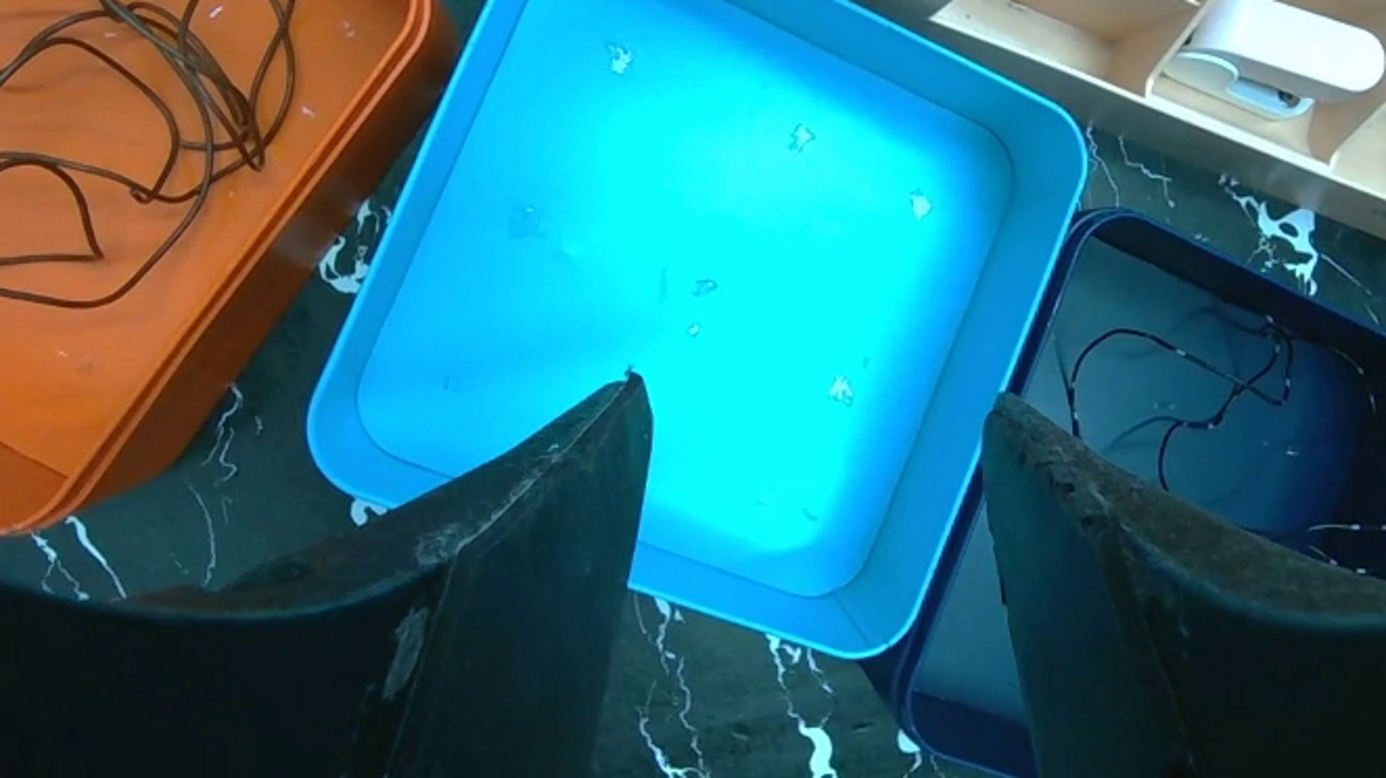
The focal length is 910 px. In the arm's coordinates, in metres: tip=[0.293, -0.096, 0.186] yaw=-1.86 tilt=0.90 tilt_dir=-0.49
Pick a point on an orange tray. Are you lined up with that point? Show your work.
Orange tray: pixel (90, 390)
Spot straight below the gripper: (692, 334)
Offset right in the image ≈ -0.182 m
Offset up in the image ≈ -0.016 m
Image right, in the arm's axes = (cos(yaw), sin(yaw)) = (cos(-1.86), sin(-1.86)) = (-0.285, -0.958)
Image up, in the arm's axes = (-sin(yaw), cos(yaw)) = (0.958, -0.285)
Move = offset right × image right + offset up × image up = -0.182 × (-0.285, -0.958) + (-0.016) × (0.958, -0.285) = (0.037, 0.179) m
New position = tip + move = (0.293, -0.096) + (0.037, 0.179) = (0.330, 0.083) m
Length of the move = √(0.037² + 0.179²) = 0.183 m
Lined up (within 0.02 m)? 0.183 ≥ 0.02, so no
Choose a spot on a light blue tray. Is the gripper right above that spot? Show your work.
Light blue tray: pixel (736, 201)
Spot straight below the gripper: (692, 334)
Offset right in the image ≈ 0.015 m
Offset up in the image ≈ 0.045 m
Image right, in the arm's axes = (cos(yaw), sin(yaw)) = (cos(-1.86), sin(-1.86)) = (-0.285, -0.958)
Image up, in the arm's axes = (-sin(yaw), cos(yaw)) = (0.958, -0.285)
Move = offset right × image right + offset up × image up = 0.015 × (-0.285, -0.958) + 0.045 × (0.958, -0.285) = (0.039, -0.027) m
New position = tip + move = (0.293, -0.096) + (0.039, -0.027) = (0.332, -0.123) m
Length of the move = √(0.039² + (-0.027)²) = 0.047 m
Lined up (within 0.02 m)? 0.047 ≥ 0.02, so no
